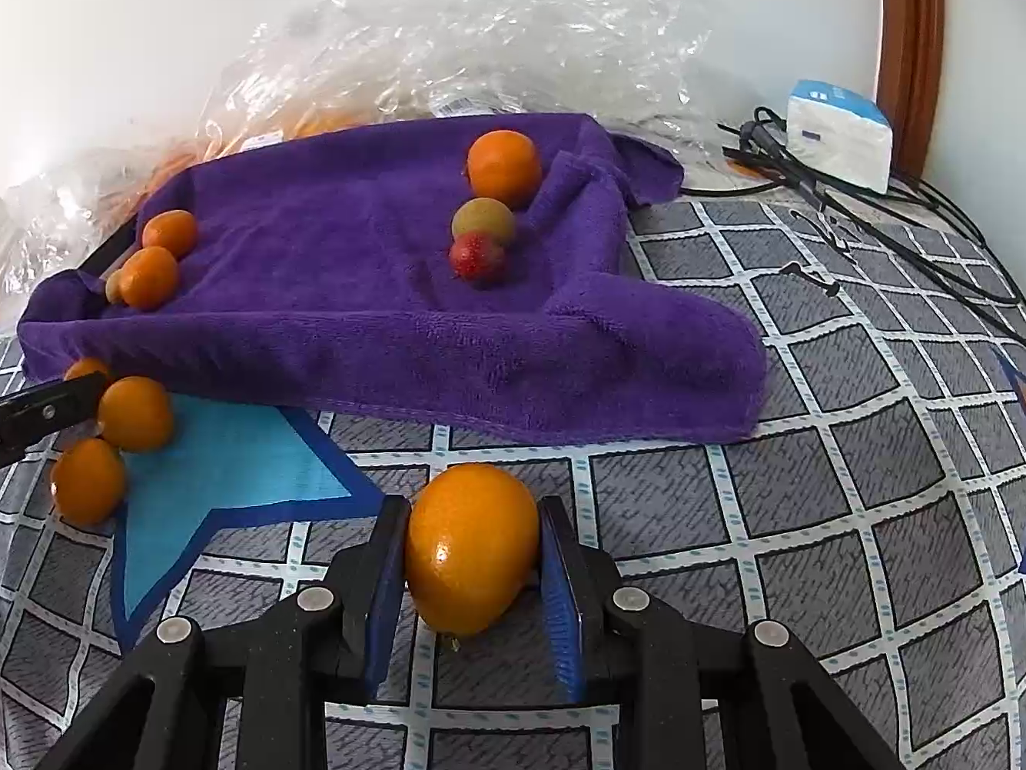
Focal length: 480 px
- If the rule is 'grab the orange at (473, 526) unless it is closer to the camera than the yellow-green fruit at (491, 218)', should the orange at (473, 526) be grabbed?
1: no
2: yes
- 1
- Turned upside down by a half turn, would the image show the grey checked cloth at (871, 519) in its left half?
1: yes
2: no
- 1
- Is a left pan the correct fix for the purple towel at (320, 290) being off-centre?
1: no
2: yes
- 2
